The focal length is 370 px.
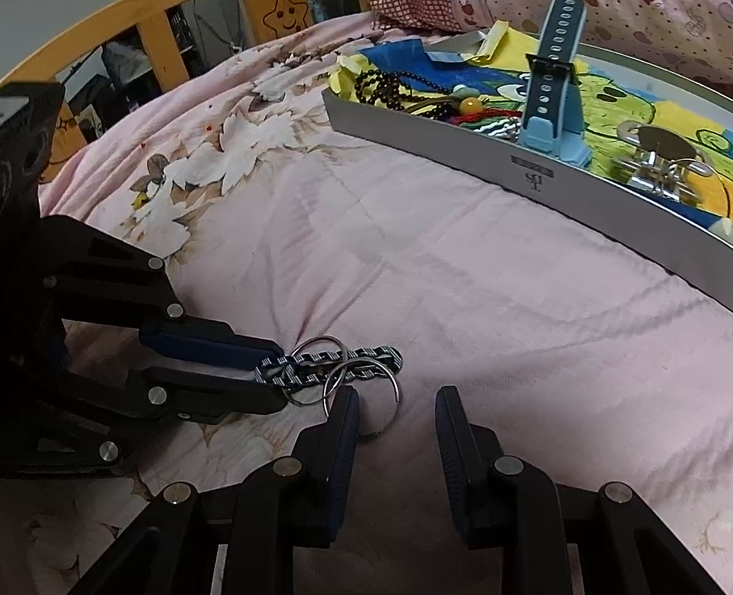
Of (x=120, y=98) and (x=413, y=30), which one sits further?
(x=120, y=98)

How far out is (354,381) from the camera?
0.130 m

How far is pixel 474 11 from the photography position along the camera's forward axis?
0.327 metres

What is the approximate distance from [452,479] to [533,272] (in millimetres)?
96

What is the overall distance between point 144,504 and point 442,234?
17.7cm

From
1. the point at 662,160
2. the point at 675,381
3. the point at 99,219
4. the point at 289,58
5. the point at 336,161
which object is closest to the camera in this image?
the point at 675,381

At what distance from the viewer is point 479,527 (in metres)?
0.060

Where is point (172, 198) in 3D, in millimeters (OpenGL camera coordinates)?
(-150, 76, -248)

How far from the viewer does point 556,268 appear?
14.0 centimetres

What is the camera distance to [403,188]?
196 mm

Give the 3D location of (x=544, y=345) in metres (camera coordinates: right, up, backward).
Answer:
(0.063, -0.017, -0.120)

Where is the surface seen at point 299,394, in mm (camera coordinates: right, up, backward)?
(-25, -36, -132)

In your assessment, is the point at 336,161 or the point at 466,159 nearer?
the point at 466,159

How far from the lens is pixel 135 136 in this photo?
0.339 metres

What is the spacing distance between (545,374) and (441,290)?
0.178 ft

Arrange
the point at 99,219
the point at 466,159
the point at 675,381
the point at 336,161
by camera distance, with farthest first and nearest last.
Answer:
the point at 99,219, the point at 336,161, the point at 466,159, the point at 675,381

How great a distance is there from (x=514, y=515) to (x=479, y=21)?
487mm

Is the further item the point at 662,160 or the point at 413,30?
the point at 413,30

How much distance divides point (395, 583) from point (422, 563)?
10mm

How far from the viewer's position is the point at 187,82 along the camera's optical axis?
1.356 feet

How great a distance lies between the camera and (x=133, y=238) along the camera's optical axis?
0.232 meters

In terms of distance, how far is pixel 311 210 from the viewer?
7.82 inches

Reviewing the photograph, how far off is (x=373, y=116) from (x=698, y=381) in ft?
0.755
